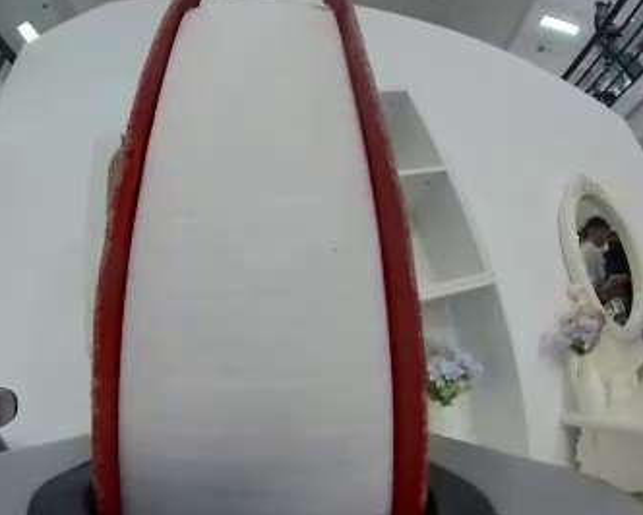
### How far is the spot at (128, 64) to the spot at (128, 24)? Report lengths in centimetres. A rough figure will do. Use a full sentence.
Measured point to point, the spot at (128, 64) and the spot at (128, 24) are 51 centimetres apart.

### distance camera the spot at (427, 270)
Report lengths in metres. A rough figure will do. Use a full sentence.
In this image, the depth of the spot at (427, 270) is roughly 0.95 metres.

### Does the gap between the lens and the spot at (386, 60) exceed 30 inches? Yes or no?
yes

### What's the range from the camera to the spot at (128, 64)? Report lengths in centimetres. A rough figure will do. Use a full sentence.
Looking through the camera, the spot at (128, 64) is about 112 centimetres away.

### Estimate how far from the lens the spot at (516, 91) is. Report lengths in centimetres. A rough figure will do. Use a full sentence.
The spot at (516, 91) appears at a camera distance of 133 centimetres.

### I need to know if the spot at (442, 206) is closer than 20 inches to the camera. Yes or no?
no

